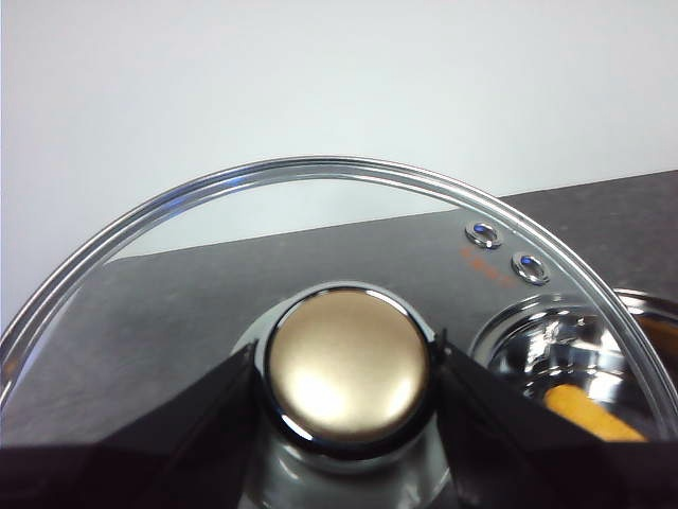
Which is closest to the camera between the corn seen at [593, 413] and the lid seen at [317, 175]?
the lid
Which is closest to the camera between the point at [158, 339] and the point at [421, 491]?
the point at [421, 491]
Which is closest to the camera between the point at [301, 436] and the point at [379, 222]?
the point at [301, 436]
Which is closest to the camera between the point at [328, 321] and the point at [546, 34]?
the point at [328, 321]
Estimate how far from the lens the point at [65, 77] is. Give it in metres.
0.689 m
